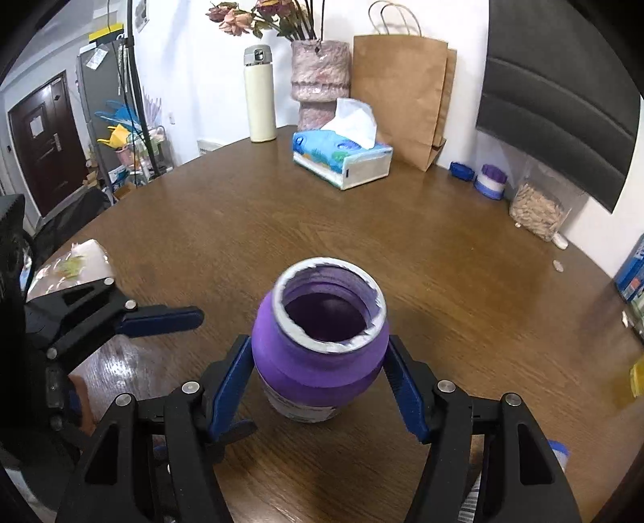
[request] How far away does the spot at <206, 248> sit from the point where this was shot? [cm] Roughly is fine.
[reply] That's 26 centimetres.
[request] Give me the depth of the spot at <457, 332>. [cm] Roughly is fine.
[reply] The camera is 19 centimetres from the spot at <457, 332>.
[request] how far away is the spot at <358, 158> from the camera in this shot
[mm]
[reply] It's about 309 millimetres away.
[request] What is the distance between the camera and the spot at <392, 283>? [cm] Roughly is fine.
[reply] Maybe 22 centimetres.
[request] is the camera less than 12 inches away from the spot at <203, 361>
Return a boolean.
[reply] True
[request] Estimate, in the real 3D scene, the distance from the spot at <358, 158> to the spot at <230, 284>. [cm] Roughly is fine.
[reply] Around 23 centimetres, point to point.
